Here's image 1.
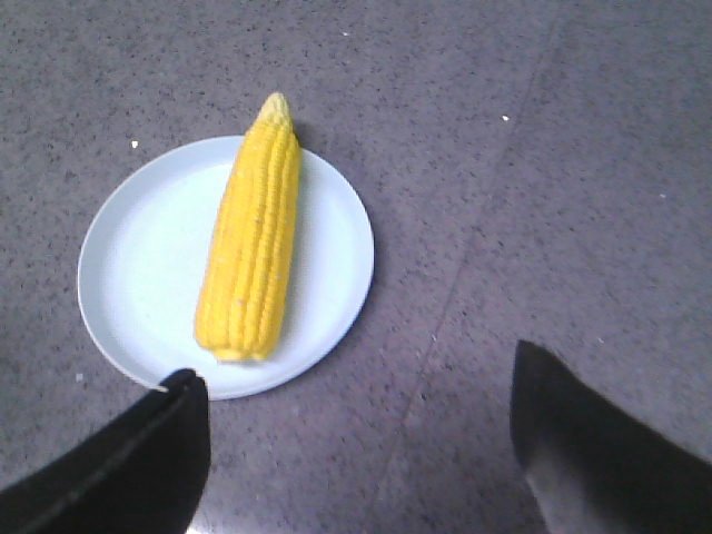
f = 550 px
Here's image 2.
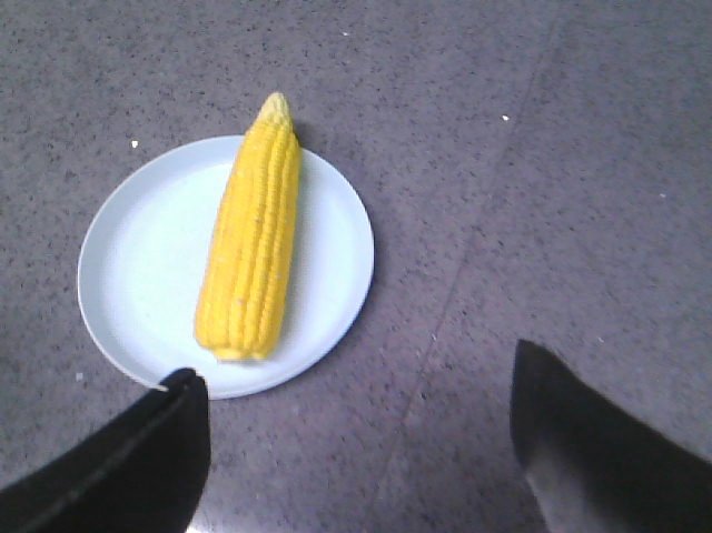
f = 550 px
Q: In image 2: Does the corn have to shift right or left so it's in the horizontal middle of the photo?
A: Right
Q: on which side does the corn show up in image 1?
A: Left
